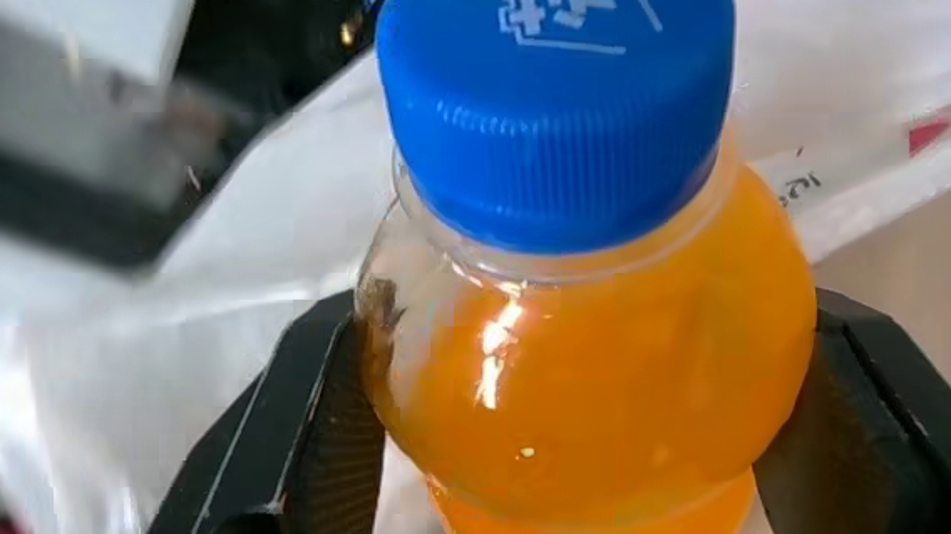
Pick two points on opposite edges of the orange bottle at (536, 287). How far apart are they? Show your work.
Real size ≈ 5.0 cm
Endpoints: (366, 336), (784, 218)
Size in the image = sqrt((784 - 366)^2 + (336 - 218)^2) = 434 px
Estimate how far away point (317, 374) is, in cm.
7.0
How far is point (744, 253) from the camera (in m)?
0.067
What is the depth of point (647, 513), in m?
0.072
